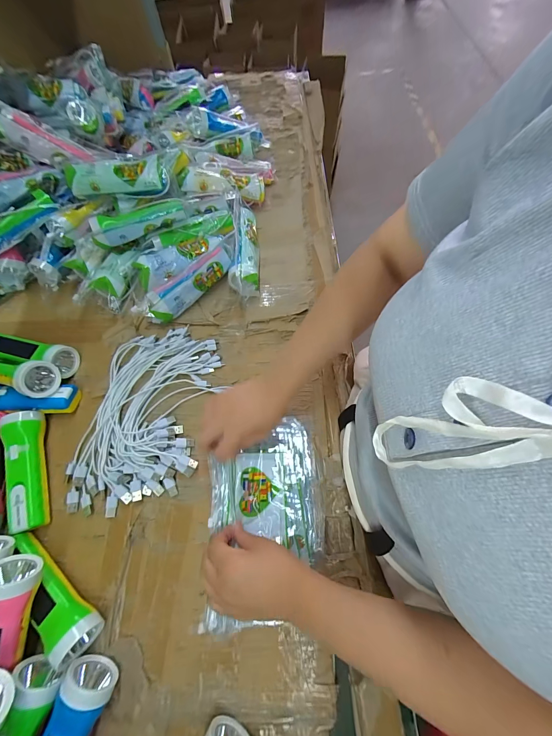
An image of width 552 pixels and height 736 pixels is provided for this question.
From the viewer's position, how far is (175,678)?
34.3 centimetres

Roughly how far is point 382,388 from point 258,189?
58.3 cm

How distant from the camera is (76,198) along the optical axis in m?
0.567

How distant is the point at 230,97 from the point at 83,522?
3.423 ft

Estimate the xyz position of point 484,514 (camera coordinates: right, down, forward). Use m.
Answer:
(0.099, 0.069, 0.142)

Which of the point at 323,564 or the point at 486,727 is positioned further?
the point at 323,564

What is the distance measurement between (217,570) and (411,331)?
297 mm

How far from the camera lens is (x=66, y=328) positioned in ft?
1.804

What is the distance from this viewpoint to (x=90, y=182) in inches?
21.07

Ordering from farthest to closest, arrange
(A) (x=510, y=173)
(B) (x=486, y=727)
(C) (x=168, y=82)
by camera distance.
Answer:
(C) (x=168, y=82) → (B) (x=486, y=727) → (A) (x=510, y=173)

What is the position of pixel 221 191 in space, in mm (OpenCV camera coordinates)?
(-109, -356, 601)

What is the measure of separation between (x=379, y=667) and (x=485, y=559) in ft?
0.614

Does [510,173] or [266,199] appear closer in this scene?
[510,173]

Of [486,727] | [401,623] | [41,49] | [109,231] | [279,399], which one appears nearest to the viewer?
[486,727]

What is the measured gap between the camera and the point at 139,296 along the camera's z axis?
568 mm

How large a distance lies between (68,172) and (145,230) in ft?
0.685

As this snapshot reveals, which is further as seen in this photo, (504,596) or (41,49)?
(41,49)

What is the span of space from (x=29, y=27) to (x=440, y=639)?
1627mm

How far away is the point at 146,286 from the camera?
0.563 meters

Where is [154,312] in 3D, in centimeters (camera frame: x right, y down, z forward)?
(-20.6, -9.4, 50.8)

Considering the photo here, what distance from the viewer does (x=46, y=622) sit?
343 mm

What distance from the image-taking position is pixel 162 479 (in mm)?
419

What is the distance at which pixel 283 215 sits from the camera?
0.661 metres
